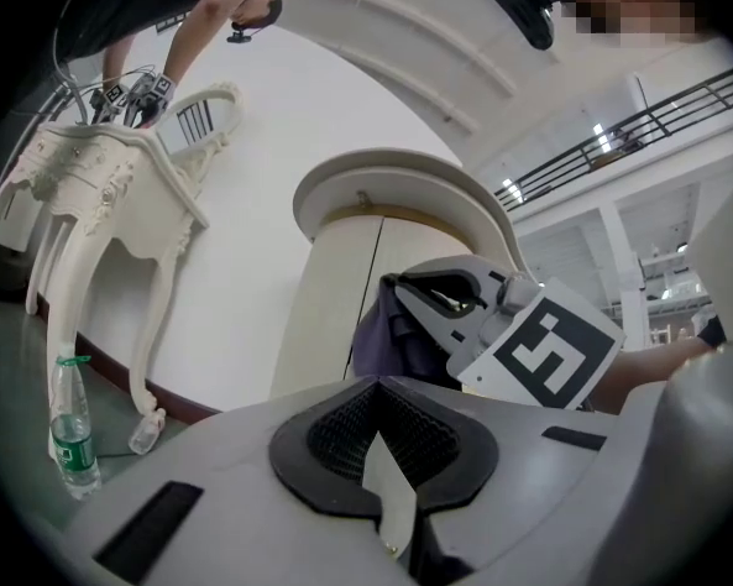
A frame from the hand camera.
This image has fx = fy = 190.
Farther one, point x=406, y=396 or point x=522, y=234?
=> point x=522, y=234
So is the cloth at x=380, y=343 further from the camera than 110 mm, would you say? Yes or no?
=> yes
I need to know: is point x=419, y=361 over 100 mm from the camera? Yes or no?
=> yes
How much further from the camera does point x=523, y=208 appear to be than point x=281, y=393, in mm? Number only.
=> 2060
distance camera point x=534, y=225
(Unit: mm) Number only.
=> 2101
